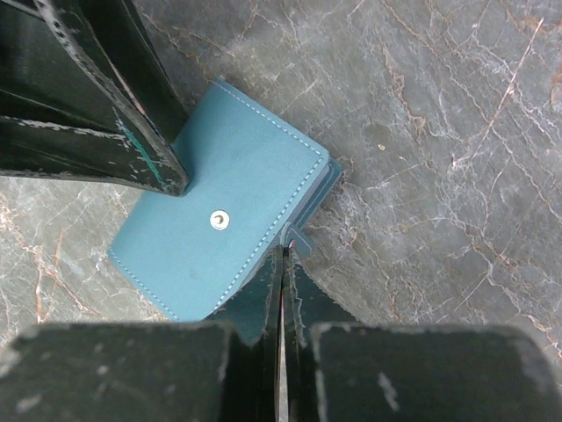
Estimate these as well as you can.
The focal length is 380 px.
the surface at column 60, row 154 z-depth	5.9 in
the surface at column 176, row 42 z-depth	7.9 in
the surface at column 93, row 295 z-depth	8.7 in
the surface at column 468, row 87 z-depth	7.4 in
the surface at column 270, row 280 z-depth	4.1 in
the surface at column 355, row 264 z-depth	8.0 in
